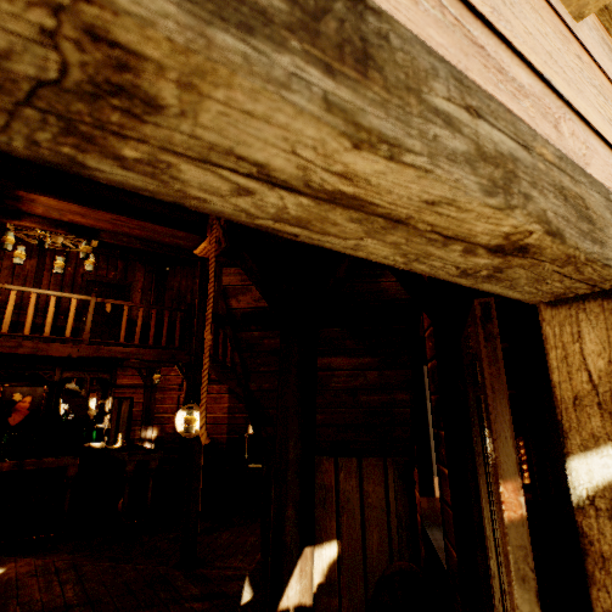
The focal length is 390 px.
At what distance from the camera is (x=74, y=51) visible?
20cm

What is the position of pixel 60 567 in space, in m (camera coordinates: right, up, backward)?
(-3.09, -3.28, -4.85)

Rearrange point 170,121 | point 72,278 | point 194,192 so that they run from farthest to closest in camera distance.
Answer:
point 72,278
point 194,192
point 170,121

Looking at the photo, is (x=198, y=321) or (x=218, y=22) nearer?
(x=218, y=22)

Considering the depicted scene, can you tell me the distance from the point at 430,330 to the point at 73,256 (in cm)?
1007

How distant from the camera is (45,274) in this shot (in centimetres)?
957

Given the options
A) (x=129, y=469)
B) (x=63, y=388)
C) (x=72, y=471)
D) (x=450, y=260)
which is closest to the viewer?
(x=450, y=260)

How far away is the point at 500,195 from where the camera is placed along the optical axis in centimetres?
39

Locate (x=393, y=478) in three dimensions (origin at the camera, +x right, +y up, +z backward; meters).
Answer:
(0.65, -1.30, -2.98)

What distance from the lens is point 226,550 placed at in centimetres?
548

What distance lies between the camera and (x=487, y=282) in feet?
2.01

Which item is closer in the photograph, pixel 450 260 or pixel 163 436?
pixel 450 260

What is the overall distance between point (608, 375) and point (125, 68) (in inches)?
30.4

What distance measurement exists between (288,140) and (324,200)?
0.09m

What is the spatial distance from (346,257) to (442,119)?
1.85 meters

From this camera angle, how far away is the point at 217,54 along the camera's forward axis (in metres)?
0.21

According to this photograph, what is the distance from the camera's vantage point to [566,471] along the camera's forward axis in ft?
2.39

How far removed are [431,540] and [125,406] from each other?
28.8 ft

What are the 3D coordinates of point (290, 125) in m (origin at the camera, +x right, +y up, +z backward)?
(-0.01, 0.12, -0.26)

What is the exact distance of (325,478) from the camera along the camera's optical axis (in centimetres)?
307

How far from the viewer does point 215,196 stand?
1.12 ft

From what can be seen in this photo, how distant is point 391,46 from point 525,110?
37cm

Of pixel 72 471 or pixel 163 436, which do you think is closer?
pixel 72 471
